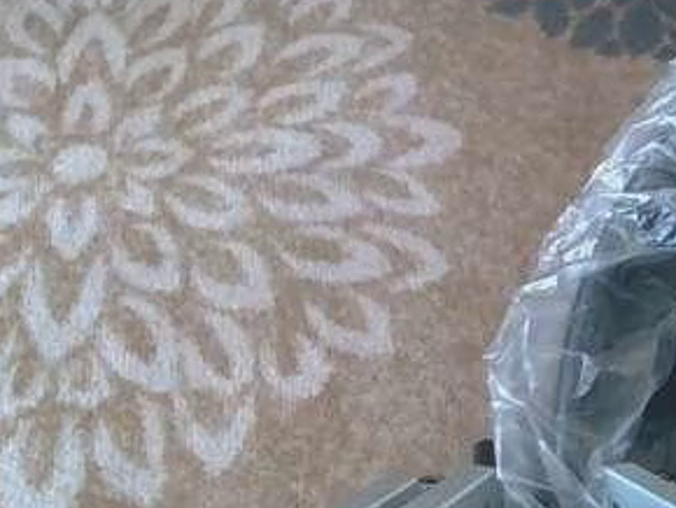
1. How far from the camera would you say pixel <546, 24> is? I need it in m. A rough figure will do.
about 0.64 m
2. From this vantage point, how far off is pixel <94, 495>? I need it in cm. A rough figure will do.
about 46 cm
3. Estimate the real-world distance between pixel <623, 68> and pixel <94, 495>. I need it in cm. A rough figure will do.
about 42 cm
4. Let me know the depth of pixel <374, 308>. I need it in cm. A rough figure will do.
about 51 cm
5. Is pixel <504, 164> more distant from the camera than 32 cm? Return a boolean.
true
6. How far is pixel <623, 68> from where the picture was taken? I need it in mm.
about 614 mm
